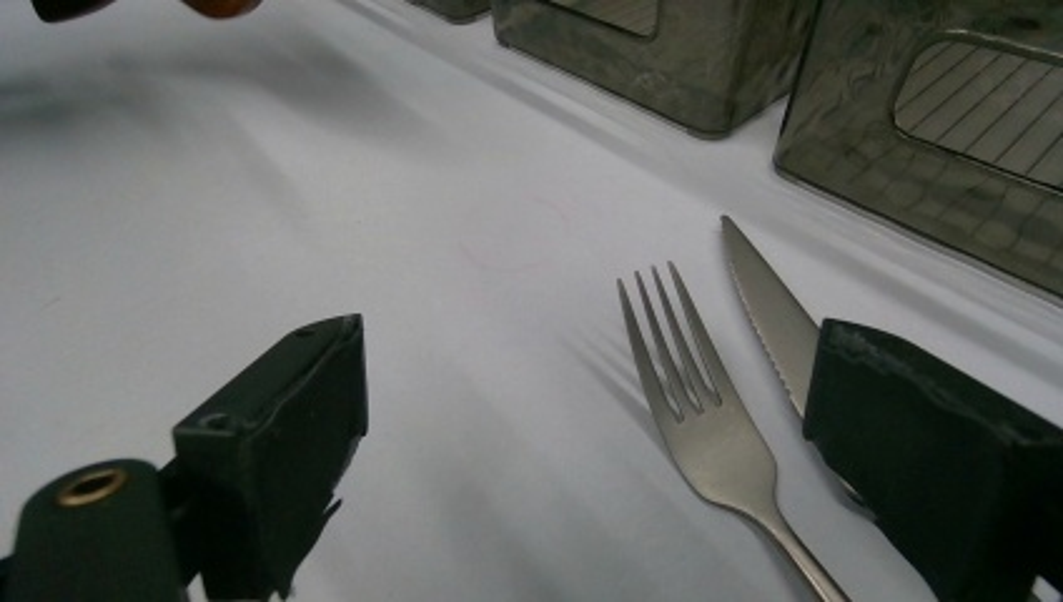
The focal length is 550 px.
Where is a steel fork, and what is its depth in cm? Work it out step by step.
Location: (703, 415)
Endpoints: (679, 469), (755, 430)
Size in the image = sqrt((755 - 679)^2 + (469 - 430)^2) = 85 px
Real size ≈ 2.2 cm
Depth = focal length * real size / size in the image = 550 * 2.2 / 85 = 14.2 cm
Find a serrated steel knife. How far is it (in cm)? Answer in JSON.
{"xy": [768, 312], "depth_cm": 15.9}
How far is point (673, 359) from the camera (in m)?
0.156
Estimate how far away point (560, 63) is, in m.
0.268
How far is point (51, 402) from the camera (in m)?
0.163
